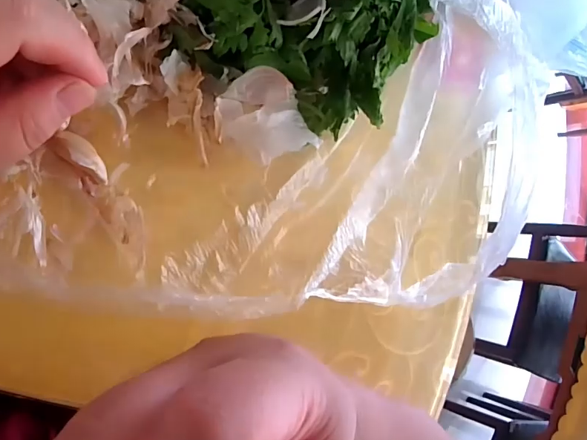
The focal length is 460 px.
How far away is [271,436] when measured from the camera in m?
0.091

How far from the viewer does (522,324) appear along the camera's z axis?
1055 millimetres

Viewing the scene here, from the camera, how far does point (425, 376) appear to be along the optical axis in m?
0.346

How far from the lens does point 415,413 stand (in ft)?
0.748

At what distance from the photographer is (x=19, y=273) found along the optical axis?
0.188 m

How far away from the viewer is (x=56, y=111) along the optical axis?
0.127 m

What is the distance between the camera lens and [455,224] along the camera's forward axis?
0.355m

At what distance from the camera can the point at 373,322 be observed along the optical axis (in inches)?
12.33

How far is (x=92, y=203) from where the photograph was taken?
0.683 ft
